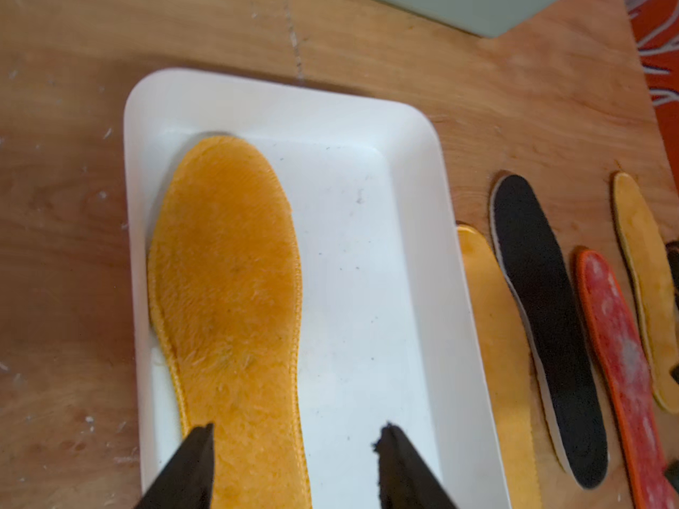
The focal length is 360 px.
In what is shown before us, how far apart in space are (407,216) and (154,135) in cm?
16.8

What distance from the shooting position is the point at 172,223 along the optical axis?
0.172 meters

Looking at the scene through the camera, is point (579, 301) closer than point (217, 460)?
No

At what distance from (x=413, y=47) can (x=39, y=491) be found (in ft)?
1.164

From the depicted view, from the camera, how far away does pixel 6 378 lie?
0.133 metres

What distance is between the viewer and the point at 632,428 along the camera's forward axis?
13.99 inches

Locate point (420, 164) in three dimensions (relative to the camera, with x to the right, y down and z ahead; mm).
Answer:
(52, -56, 245)

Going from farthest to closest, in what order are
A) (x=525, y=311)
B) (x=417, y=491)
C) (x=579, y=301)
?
(x=579, y=301), (x=525, y=311), (x=417, y=491)

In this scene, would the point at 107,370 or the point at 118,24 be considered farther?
the point at 118,24

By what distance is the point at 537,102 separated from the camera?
15.42 inches

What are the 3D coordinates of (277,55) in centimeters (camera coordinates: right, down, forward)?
(-4.2, -12.4, 23.0)

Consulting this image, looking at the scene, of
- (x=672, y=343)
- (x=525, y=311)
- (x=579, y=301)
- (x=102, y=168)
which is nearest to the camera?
(x=102, y=168)

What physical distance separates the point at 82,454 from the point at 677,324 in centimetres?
57.3

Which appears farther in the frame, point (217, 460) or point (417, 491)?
point (217, 460)

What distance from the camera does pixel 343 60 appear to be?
0.851 ft

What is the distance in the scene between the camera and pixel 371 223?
0.247 metres

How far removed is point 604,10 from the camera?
1.727ft

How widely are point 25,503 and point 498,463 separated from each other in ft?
0.758

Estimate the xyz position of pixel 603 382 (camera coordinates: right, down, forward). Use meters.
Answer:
(0.231, 0.106, 0.363)

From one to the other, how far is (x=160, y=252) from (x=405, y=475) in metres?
0.142

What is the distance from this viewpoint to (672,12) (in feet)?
1.948

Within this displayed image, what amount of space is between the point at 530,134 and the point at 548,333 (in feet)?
0.581

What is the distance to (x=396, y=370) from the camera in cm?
23.8
